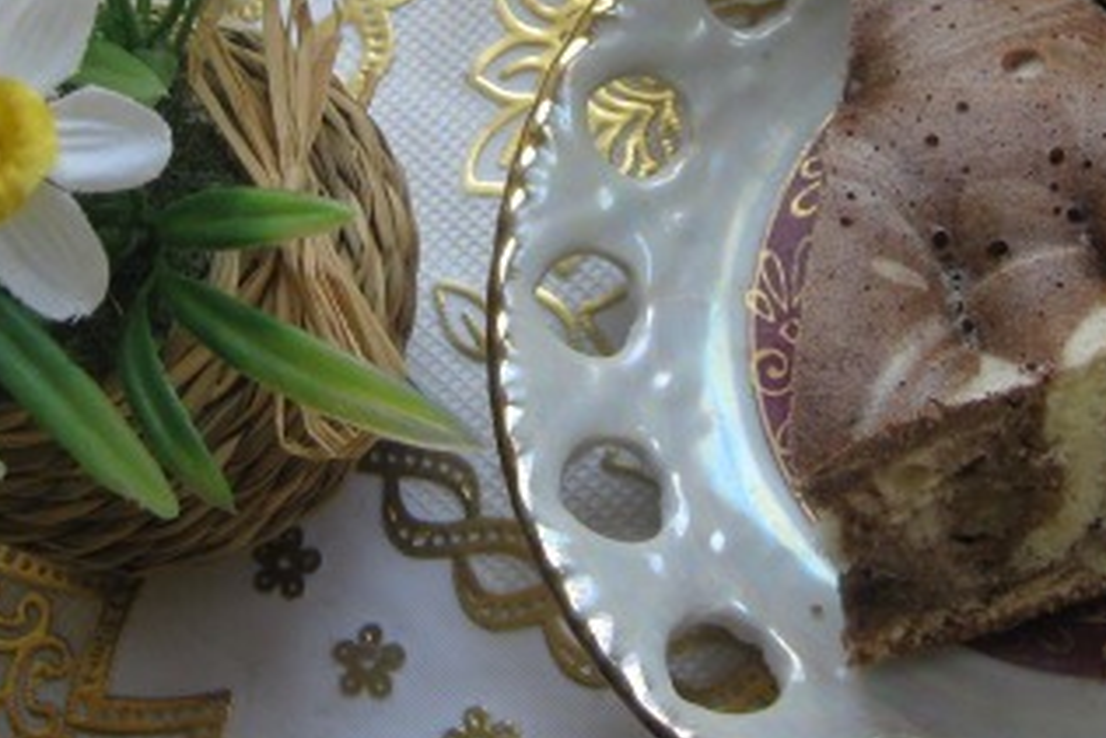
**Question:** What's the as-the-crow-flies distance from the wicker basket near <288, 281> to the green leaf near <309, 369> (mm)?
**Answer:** 25 millimeters.

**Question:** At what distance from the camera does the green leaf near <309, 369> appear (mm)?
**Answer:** 423 millimeters.

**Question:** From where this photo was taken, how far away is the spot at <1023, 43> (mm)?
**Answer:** 472 millimeters.

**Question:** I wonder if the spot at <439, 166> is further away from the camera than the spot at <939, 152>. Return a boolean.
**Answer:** True

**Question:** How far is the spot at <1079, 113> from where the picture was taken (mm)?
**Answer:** 462 millimeters.

